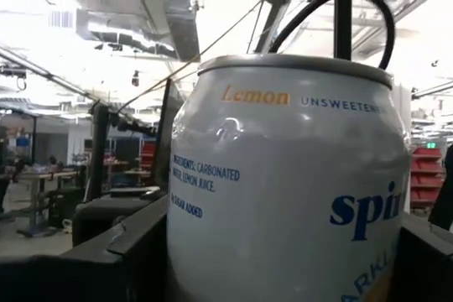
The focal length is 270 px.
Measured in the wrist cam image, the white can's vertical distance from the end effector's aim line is 3.1 cm up.
